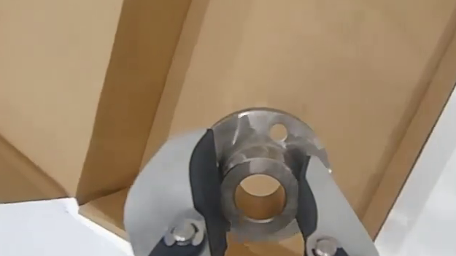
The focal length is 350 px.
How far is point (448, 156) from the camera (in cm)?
25.0
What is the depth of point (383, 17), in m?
0.252
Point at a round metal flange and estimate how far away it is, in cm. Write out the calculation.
Position in the image: (254, 141)
Edge pixels: (266, 109), (280, 239)
Apparent size = √((280 - 266)² + (239 - 109)²) = 131 px
Actual size ≈ 5.1 cm
Distance from the camera = focal length × actual size / apparent size = 350 × 5.1 / 131 = 13.6 cm
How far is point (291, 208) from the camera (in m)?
0.129
